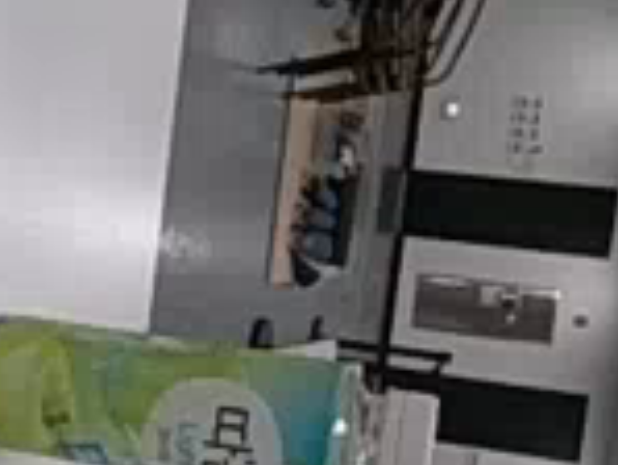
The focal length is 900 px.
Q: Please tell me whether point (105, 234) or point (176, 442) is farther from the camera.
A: point (105, 234)
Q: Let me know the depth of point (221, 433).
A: Approximately 0.324 meters.
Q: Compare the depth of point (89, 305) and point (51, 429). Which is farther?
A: Point (89, 305) is the more distant one.
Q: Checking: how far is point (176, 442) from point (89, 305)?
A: Roughly 0.145 meters.
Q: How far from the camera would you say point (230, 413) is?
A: I'd estimate 0.324 meters.
